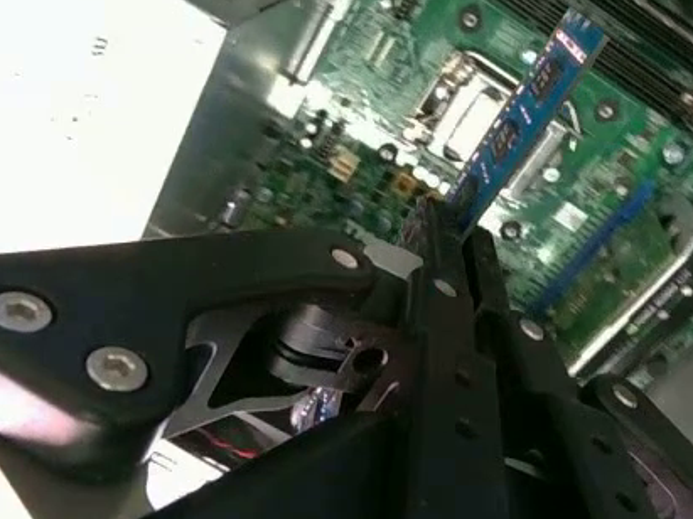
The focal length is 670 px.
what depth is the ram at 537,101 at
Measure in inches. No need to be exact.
6
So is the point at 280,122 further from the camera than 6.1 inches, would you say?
yes
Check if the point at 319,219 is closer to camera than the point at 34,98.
no
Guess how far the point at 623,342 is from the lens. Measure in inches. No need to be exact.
11
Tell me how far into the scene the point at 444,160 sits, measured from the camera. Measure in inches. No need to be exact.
13
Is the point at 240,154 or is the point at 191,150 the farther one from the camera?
point at 240,154
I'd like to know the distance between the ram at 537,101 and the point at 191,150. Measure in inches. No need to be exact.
5
